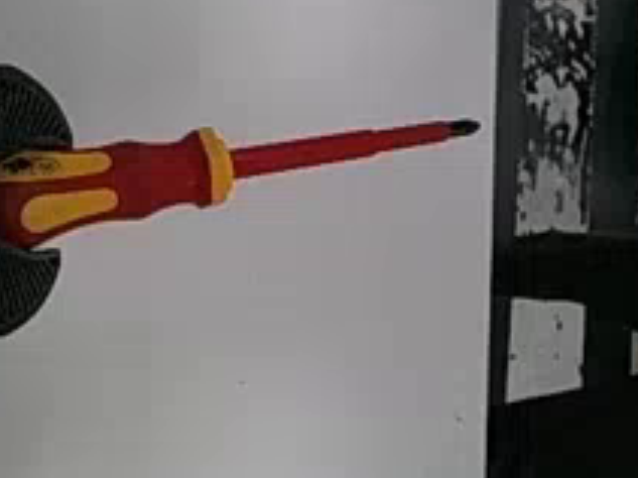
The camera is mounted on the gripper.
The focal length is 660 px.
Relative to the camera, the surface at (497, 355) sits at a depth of 181.1 centimetres.
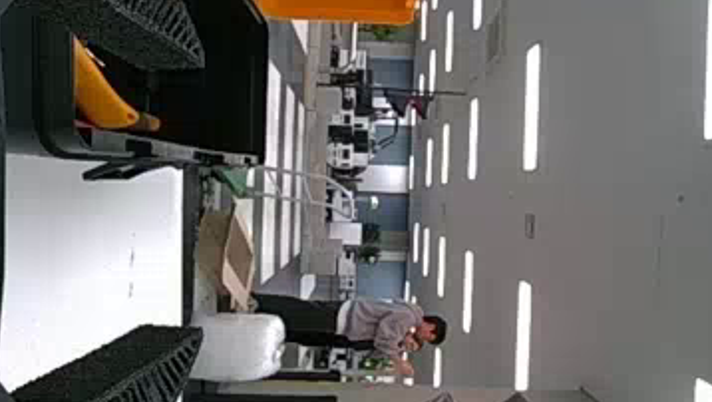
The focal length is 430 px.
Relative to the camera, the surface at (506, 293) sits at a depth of 501.2 centimetres.
